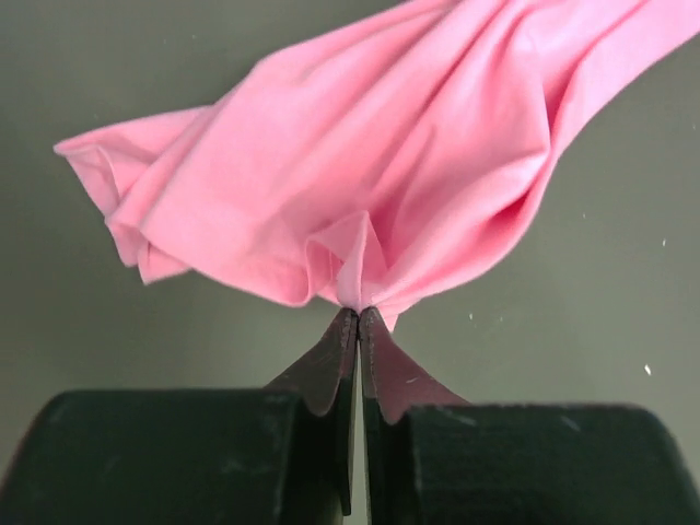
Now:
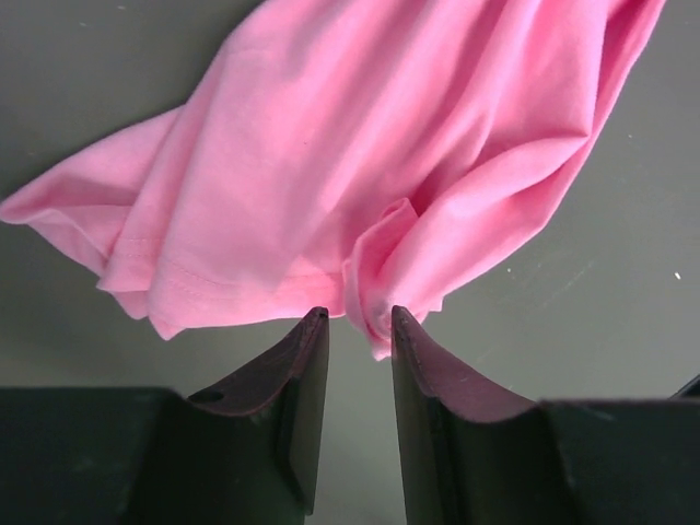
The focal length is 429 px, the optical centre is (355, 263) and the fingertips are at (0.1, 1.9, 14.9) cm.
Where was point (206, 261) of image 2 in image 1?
[191, 219]
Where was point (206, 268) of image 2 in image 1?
[190, 225]
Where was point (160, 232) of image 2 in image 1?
[163, 184]
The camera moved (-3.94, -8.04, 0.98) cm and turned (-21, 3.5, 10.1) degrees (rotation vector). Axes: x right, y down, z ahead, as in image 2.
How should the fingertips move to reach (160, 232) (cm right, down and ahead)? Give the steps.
In image 1: (163, 184)
Lens distortion: small
With the camera's turn undone = (163, 184) rotated by (21, -3.5, -10.1) degrees = (73, 42)
Shift in y = 42 − 232 = -190 px
Pixels from centre = 42 − 263 = -221 px
Depth = (focal length × move down − pixels from centre × move ahead) / shift = (429 × (-8.04) − (-221) × 0.98) / (-190) = (-3449.16 − (-216.58)) / (-190) = -3232.58 / (-190) = 17.0 cm
Right of the camera = (x − centre x) × depth / focal length = (160 − 355) × 17.0 / 429 = -7.7 cm
Down from the camera = (y − centre y) × depth / focal length = (232 − 263) × 17.0 / 429 = -1.2 cm
Offset = (right, down, depth) − fingertips = (-7.7, -1.2, 17.0) − (0.1, 1.9, 14.9) = (-7.8, -3.1, 2.1) cm
Is that point where the fingertips would close? no
